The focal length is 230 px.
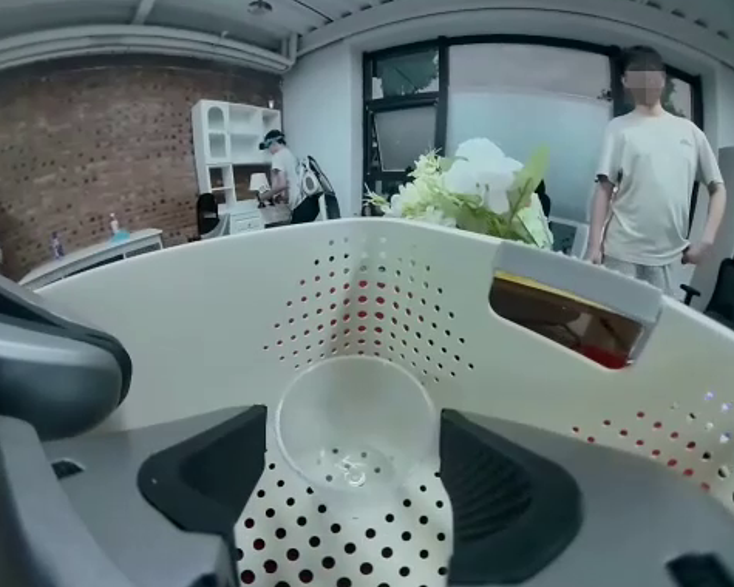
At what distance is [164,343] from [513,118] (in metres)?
2.76

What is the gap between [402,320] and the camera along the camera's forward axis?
15.6 centimetres

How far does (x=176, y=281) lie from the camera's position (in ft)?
0.30

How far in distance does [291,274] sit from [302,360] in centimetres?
6.1

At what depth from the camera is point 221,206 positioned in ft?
7.01

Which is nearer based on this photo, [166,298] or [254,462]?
[254,462]

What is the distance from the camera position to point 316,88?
2196 mm

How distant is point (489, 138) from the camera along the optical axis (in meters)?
1.90

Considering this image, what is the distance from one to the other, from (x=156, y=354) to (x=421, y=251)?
0.511 ft

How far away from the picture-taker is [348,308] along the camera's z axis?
0.16 metres

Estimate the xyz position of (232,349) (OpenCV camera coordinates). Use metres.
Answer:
(-0.076, 0.032, 0.118)

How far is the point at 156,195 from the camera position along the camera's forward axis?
1.68 m

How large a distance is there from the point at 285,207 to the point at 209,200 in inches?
31.87

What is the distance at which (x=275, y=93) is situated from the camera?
2338 millimetres

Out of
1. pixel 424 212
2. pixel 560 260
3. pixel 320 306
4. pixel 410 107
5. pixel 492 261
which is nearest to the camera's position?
pixel 560 260

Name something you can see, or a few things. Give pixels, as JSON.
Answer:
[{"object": "clear cup", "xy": [354, 425]}]

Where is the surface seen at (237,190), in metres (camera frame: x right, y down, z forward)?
(-1.454, -1.174, 2.297)

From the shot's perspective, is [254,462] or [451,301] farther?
[451,301]
